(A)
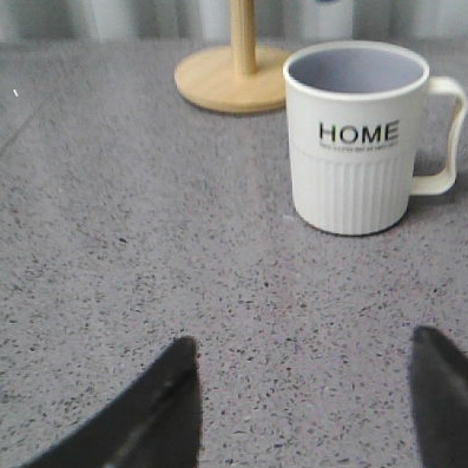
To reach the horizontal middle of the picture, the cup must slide left.
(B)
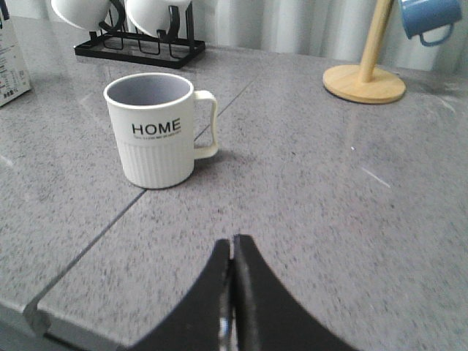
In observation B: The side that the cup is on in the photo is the left.
